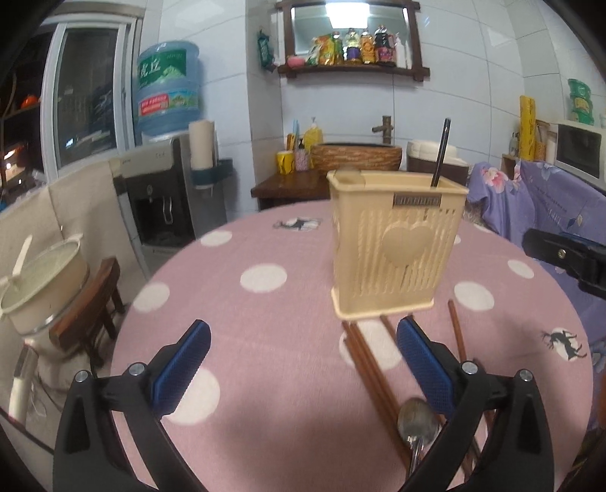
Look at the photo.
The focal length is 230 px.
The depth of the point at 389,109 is 95.9 cm.
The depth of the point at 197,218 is 79.3 cm.
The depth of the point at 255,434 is 14.6 cm.
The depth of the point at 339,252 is 22.9 cm.
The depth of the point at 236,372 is 20.2 cm.
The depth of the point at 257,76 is 75.6 cm.
